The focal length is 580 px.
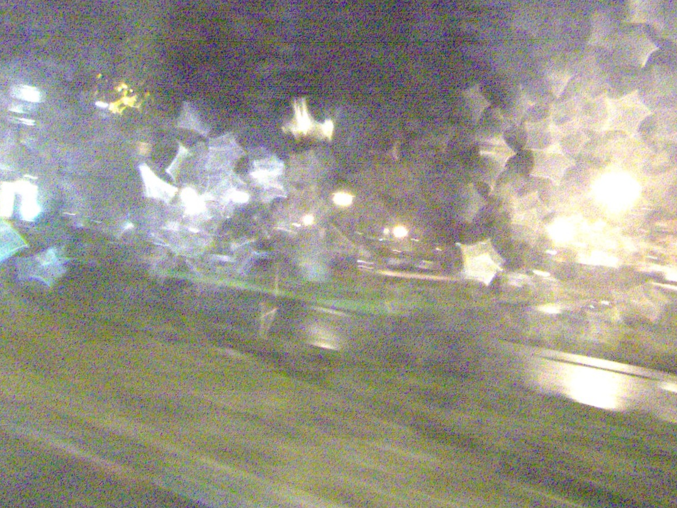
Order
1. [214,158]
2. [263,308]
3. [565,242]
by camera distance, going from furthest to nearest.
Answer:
1. [565,242]
2. [214,158]
3. [263,308]

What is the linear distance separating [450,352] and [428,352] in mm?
429

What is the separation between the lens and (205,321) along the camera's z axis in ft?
29.7

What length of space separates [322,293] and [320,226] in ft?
11.4

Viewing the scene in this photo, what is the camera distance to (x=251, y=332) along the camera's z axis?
847cm

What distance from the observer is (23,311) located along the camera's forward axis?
26.8ft

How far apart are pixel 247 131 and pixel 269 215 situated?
382 cm

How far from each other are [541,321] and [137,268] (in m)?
10.7

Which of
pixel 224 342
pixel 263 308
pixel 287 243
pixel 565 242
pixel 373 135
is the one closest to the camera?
pixel 224 342

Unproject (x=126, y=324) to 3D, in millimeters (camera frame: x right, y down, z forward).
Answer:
(-2709, 867, 7353)

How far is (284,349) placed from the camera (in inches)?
300

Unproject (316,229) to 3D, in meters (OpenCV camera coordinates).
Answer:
(-0.64, -0.69, 17.07)

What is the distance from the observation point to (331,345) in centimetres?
835

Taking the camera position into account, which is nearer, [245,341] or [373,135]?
[245,341]

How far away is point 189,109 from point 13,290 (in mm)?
12882

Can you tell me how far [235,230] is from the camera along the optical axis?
2593 cm

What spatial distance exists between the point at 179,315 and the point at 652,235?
79.0 meters

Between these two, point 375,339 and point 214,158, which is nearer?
point 375,339

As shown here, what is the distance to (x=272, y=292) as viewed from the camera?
527 inches

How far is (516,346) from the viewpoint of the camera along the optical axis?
10484mm

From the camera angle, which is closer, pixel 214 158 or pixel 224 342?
pixel 224 342

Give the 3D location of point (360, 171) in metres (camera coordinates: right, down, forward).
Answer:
(0.98, -3.52, 25.70)

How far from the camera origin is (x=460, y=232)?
79.7 ft
